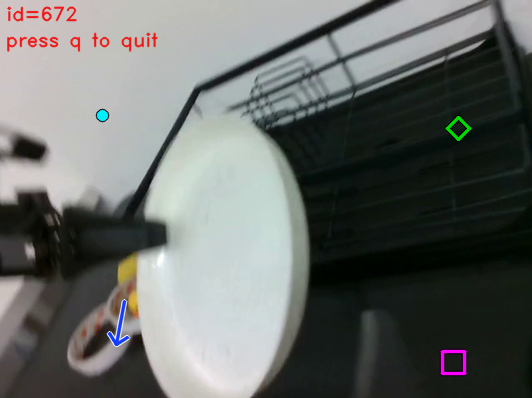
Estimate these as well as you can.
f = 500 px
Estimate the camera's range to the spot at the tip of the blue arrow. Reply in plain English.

Measured from the camera, the spot at the tip of the blue arrow is 0.55 m away.

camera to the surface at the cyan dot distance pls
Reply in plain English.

The distance from the camera to the surface at the cyan dot is 0.83 m.

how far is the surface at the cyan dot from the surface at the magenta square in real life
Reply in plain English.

The estimated distance from the surface at the cyan dot to the surface at the magenta square is 0.67 m.

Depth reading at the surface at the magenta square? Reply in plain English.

The z-distance from the camera to the surface at the magenta square is 0.36 m.

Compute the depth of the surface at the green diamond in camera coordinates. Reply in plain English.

In camera coordinates, the surface at the green diamond has a depth of 0.36 m.

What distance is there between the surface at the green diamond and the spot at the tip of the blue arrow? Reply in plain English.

The distance separating the surface at the green diamond and the spot at the tip of the blue arrow is roughly 0.41 m.

